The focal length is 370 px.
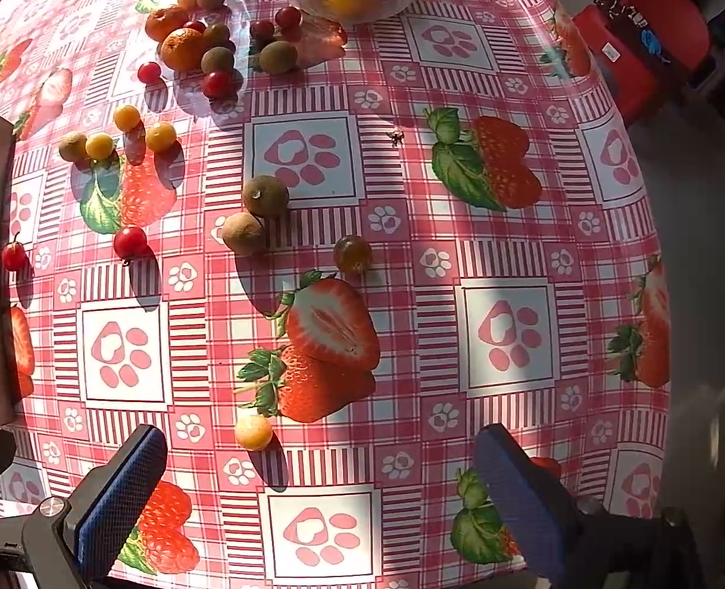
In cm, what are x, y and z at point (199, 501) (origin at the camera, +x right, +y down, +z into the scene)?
(-10.2, 13.1, 18.9)

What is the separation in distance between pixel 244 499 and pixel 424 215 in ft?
0.69

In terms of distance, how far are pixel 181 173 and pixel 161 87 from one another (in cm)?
9.2

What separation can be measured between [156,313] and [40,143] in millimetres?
215

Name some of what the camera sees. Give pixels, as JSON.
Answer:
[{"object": "red stool", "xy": [678, 19]}]

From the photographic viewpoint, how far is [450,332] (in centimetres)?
22.0

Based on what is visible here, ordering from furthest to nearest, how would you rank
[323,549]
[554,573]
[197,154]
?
1. [197,154]
2. [323,549]
3. [554,573]

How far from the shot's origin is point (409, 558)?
0.635ft

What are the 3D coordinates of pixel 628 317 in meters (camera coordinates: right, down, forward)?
(0.196, 0.012, 0.216)

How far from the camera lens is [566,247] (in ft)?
0.76

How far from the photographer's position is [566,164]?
23.9 cm

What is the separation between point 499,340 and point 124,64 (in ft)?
1.24

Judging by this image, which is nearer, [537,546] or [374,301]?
[537,546]

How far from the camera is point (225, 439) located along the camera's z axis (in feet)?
0.65

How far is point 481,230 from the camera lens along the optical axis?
0.23 metres

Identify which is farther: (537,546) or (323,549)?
(323,549)

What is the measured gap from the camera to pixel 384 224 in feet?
0.74

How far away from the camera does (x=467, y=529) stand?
0.20m
